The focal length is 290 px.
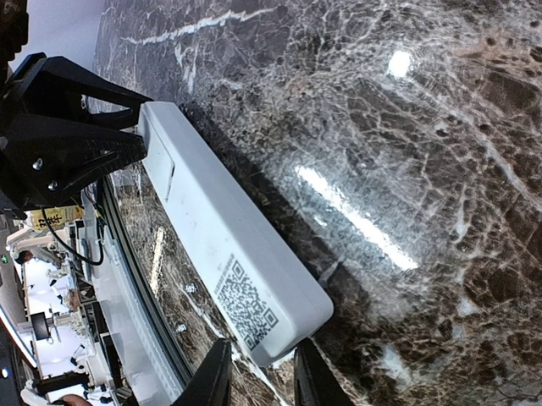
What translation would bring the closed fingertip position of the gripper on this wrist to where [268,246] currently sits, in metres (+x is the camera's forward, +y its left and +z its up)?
(0.002, -0.001, 0.038)

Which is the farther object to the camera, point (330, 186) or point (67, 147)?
point (67, 147)

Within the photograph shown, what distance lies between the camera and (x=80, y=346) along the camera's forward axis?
2499mm

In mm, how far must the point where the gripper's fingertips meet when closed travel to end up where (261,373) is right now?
50

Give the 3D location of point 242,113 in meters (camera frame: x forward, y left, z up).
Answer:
(0.118, 0.009, 0.038)

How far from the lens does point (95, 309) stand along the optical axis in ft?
2.271

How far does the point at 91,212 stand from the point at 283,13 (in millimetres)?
571

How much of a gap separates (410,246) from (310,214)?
0.036 metres

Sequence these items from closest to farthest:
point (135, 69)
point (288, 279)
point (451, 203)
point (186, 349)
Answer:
point (451, 203), point (288, 279), point (186, 349), point (135, 69)

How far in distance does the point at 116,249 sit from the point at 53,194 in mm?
233

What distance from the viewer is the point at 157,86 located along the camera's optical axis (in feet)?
0.629

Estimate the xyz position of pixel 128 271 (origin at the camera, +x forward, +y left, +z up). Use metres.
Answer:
(0.320, 0.163, -0.083)

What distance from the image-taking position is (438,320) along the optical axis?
6.4 cm

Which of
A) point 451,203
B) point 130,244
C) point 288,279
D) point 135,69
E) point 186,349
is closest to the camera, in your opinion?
point 451,203

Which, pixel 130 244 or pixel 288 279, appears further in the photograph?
pixel 130 244

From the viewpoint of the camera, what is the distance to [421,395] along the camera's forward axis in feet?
0.220

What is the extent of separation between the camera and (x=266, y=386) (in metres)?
0.128

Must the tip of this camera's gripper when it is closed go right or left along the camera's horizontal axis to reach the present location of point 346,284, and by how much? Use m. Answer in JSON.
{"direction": "right", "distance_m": 0.026}

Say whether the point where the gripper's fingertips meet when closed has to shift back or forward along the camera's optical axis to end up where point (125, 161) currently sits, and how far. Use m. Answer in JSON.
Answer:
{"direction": "forward", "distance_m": 0.057}

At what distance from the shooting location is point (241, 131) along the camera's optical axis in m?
0.120

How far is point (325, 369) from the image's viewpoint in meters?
0.071

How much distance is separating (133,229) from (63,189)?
5.31 inches

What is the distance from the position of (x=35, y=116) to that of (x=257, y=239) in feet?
0.429

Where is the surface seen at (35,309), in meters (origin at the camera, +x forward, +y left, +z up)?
(2.610, 2.750, -1.290)

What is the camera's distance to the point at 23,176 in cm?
12.1

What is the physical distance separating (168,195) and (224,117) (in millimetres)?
45

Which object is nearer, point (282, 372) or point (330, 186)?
point (330, 186)
